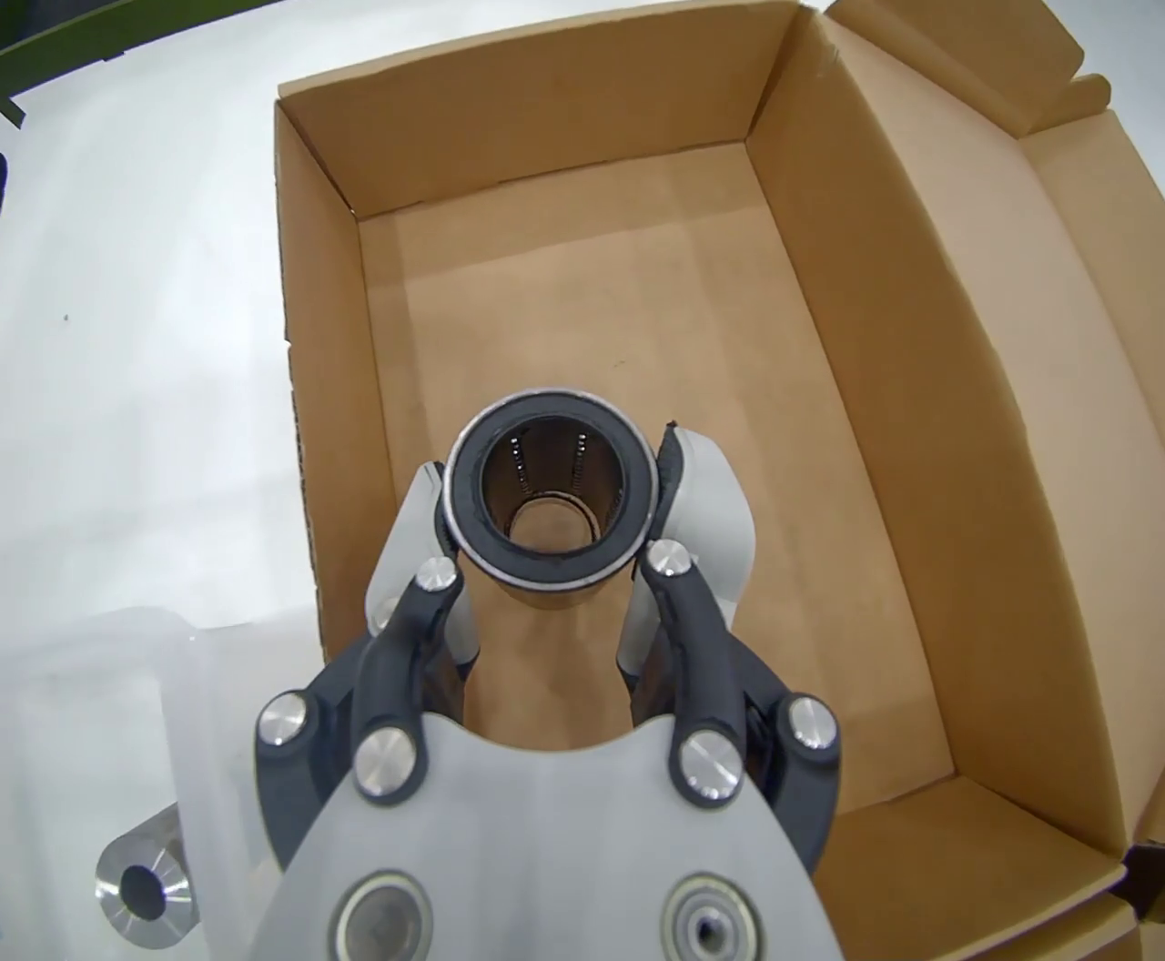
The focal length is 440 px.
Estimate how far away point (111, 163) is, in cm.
23.2
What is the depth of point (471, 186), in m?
0.210
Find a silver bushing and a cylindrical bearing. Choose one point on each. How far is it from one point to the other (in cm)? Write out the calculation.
Silver bushing: pixel (147, 885), depth ~ 11.7 cm
Cylindrical bearing: pixel (553, 571), depth ~ 10.1 cm
Gap across the image ~ 16.9 cm
Depth gap = 11.7 - 10.1 = 1.6 cm
Total distance = sqrt(gap across the image**2 + depth gap**2) = sqrt(16.9**2 + 1.6**2) = 17.0 cm
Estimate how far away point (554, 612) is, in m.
0.176
